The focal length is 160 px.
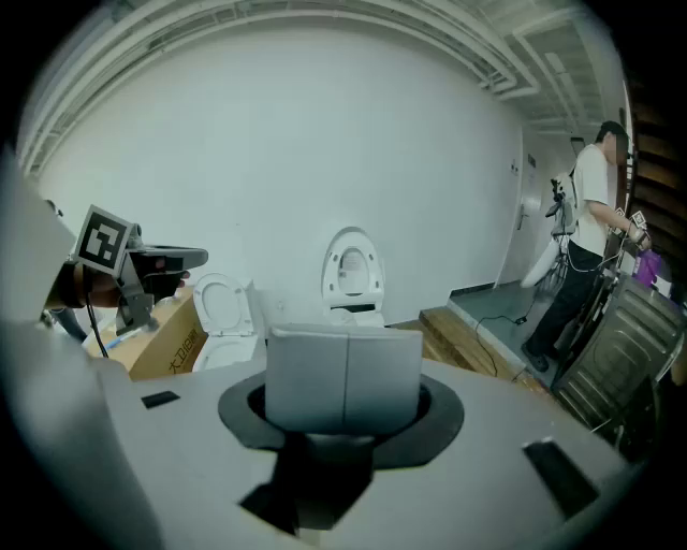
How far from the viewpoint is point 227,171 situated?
2.523 feet

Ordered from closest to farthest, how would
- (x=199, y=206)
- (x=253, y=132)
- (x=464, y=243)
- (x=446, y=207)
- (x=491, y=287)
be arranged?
(x=253, y=132) → (x=199, y=206) → (x=446, y=207) → (x=464, y=243) → (x=491, y=287)

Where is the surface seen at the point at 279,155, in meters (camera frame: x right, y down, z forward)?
(-0.377, -0.696, 0.811)

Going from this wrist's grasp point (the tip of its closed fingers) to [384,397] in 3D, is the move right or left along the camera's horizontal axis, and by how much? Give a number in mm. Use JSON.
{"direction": "right", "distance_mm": 26}

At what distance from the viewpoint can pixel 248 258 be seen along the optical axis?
1.000m

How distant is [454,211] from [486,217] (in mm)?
521

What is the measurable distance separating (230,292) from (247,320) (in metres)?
0.197

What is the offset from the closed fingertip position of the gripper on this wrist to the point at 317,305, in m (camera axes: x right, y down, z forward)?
(-0.195, 0.211, 1.143)

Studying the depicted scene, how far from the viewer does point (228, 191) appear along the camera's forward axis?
818mm

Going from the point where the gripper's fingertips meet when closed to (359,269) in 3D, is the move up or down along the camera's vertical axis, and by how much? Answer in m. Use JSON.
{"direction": "up", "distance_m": 0.072}

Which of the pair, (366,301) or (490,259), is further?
(490,259)

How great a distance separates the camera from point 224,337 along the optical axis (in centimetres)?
89.0

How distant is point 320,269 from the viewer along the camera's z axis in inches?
45.10

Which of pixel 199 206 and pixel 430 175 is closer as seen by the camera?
pixel 199 206

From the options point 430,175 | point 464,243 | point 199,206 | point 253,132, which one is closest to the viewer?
point 253,132

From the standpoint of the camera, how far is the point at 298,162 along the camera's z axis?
33.66 inches

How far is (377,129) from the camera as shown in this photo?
852mm

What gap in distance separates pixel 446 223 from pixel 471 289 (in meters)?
0.967

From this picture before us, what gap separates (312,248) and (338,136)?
741mm

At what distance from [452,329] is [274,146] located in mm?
1951

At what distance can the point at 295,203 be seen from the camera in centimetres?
94.6

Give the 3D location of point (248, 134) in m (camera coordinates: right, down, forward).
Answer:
(-0.563, -0.818, 0.714)

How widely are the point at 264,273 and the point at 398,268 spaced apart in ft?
3.352

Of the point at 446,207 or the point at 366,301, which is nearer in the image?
the point at 366,301

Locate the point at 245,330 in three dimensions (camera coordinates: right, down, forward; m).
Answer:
(-0.611, 0.365, 0.896)

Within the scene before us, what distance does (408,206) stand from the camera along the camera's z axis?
110.1cm

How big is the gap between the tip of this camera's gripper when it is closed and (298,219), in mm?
999
